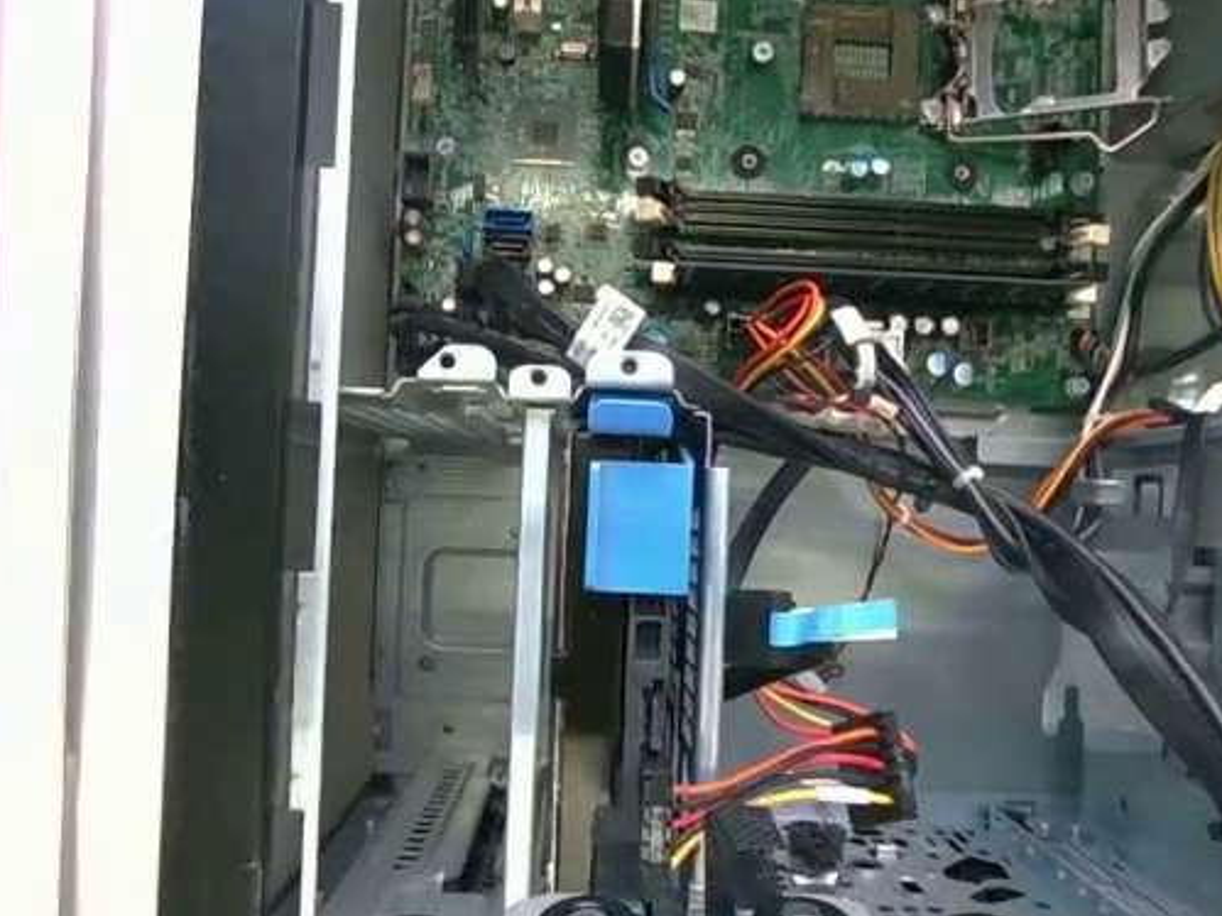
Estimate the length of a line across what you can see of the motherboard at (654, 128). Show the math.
Real span ~ 24.1 cm
Edge pixels: (406, 120), (1098, 145)
Span in pixels = sqrt((1098 - 406)**2 + (145 - 120)**2) = 692 px
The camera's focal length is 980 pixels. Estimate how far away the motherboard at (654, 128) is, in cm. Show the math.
Distance = focal length * real span / span in pixels = 980 * 24.1 / 692 = 34.1 cm
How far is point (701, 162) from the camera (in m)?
0.338
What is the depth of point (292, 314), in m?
0.178
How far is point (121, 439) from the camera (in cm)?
35.0
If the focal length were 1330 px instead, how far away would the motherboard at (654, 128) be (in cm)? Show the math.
Distance = focal length * real span / span in pixels = 1330 * 24.1 / 692 = 46.3 cm
